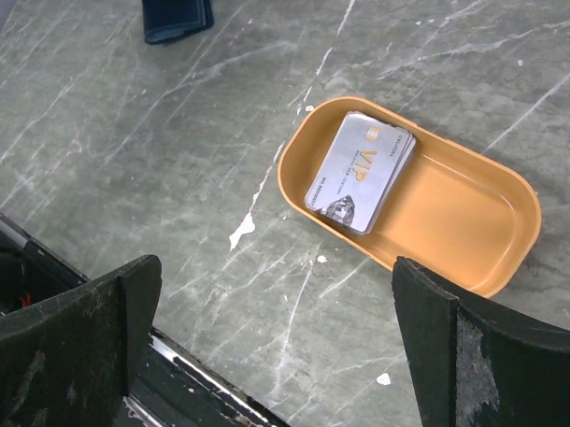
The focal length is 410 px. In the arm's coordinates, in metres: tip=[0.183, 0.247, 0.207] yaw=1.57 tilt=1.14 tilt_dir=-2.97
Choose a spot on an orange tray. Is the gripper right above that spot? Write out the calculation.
Orange tray: at (458, 218)
Spot straight below the gripper: (372, 292)
Error right in the picture ≈ 0.070 m
Error up in the picture ≈ 0.055 m
Picture right, in the arm's axes = (cos(yaw), sin(yaw)) = (cos(1.57), sin(1.57)) = (0.001, 1.000)
Picture up, in the arm's axes = (-sin(yaw), cos(yaw)) = (-1.000, 0.001)
Move = error right × picture right + error up × picture up = 0.070 × (0.001, 1.000) + 0.055 × (-1.000, 0.001) = (-0.055, 0.070) m
Target = tip + move = (0.183, 0.247) + (-0.055, 0.070) = (0.128, 0.317) m
Length of the move = √((-0.055)² + 0.070²) = 0.089 m
Lined up (within 0.02 m)? 0.089 ≥ 0.02, so no
